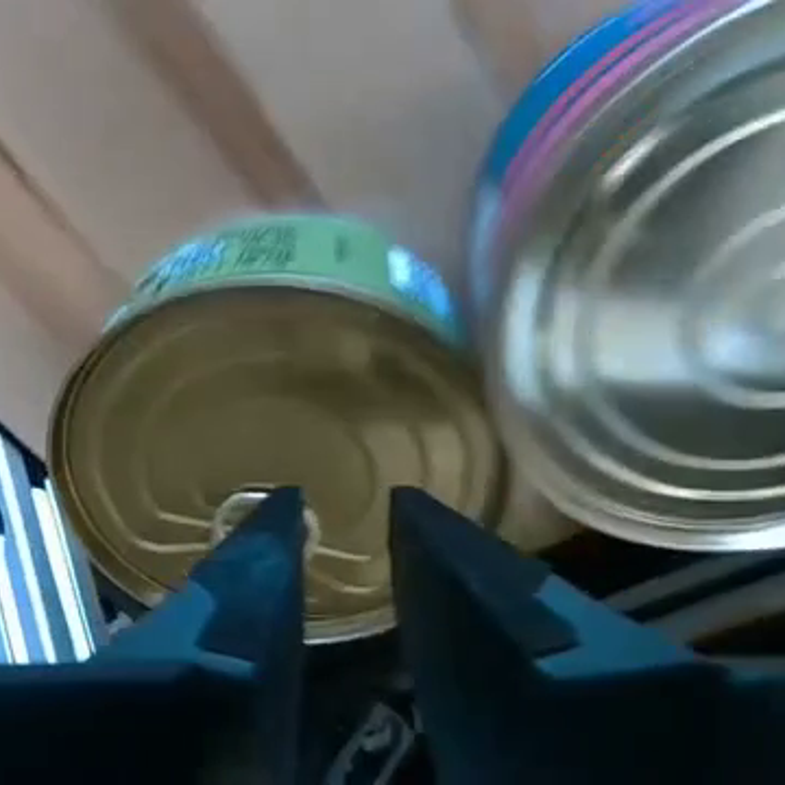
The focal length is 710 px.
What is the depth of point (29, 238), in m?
0.143
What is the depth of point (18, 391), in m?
0.164
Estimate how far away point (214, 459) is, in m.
0.130
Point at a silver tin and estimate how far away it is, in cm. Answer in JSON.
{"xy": [746, 306], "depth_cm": 9.9}
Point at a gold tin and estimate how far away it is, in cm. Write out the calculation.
Location: (275, 445)
Opposite edges: (74, 527), (468, 356)
Size in the image = sqrt((468 - 74)^2 + (527 - 356)^2) = 430 px
Real size ≈ 8.0 cm
Distance = focal length * real size / size in the image = 710 * 8.0 / 430 = 13.2 cm
